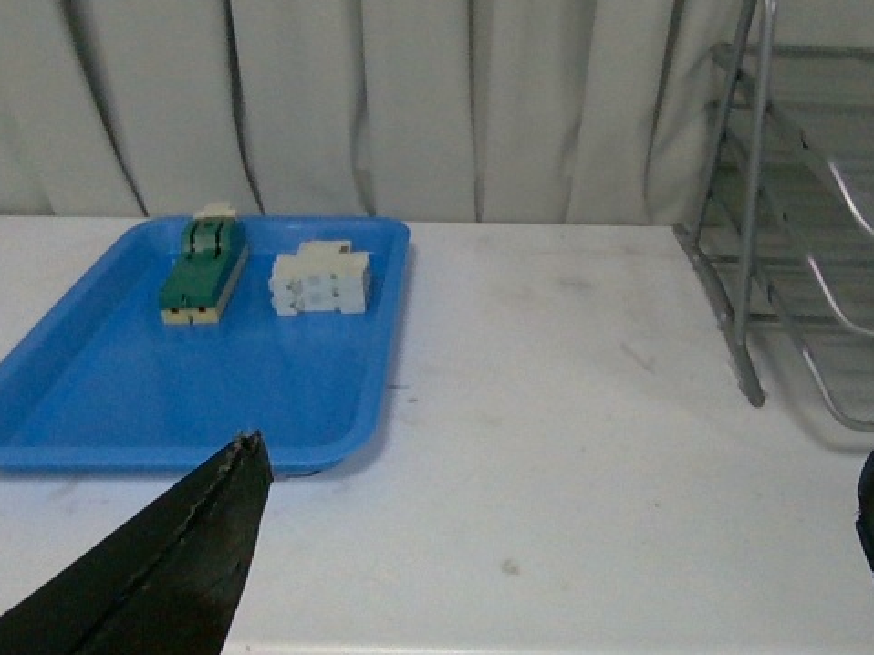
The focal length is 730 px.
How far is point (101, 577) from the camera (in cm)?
7.1
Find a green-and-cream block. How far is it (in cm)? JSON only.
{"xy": [201, 265], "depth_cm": 61.7}
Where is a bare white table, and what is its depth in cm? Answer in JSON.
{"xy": [561, 446], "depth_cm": 48.0}
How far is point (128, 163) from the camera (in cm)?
72.3
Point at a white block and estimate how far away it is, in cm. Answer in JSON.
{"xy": [318, 281], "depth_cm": 59.6}
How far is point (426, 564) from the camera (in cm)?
40.0
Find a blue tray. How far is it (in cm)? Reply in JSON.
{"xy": [84, 391], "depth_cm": 52.8}
